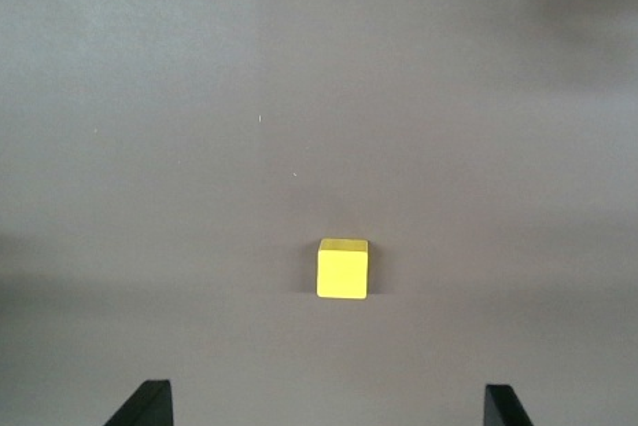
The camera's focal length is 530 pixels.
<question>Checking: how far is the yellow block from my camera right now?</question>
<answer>Somewhere near 528 millimeters.</answer>
